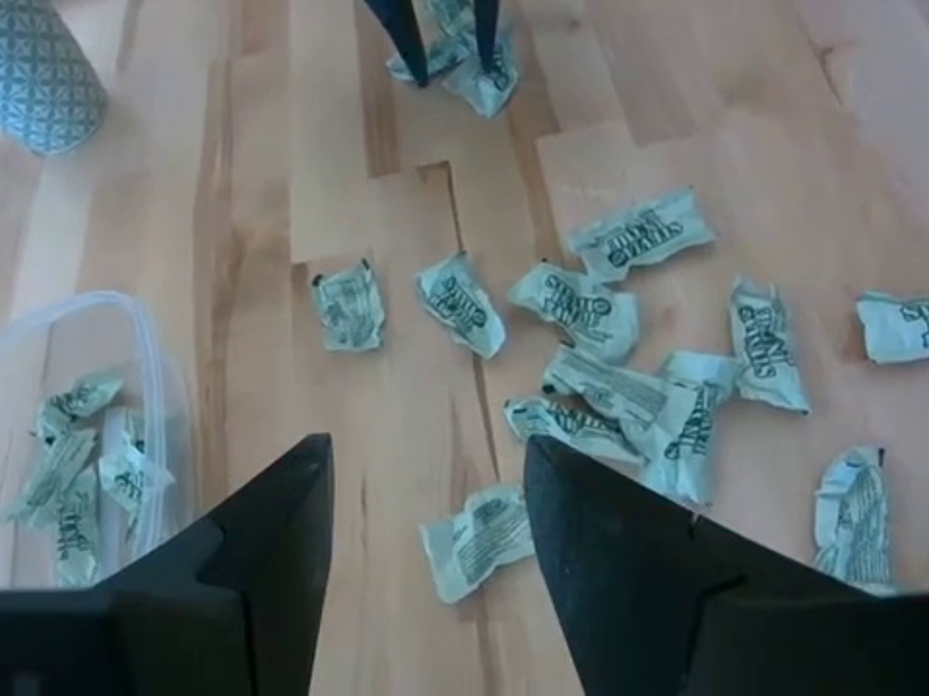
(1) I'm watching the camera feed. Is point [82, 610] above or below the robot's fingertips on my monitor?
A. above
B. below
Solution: B
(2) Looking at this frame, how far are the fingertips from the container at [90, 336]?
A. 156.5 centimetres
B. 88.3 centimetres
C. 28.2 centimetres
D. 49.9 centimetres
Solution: C
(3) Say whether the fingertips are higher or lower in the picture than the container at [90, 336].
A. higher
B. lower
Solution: B
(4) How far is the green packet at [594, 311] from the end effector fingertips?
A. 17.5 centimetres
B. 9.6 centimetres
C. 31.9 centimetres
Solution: A
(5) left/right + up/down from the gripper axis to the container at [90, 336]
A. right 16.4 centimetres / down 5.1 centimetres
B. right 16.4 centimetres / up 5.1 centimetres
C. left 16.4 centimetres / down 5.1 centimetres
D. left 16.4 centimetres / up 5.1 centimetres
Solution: C
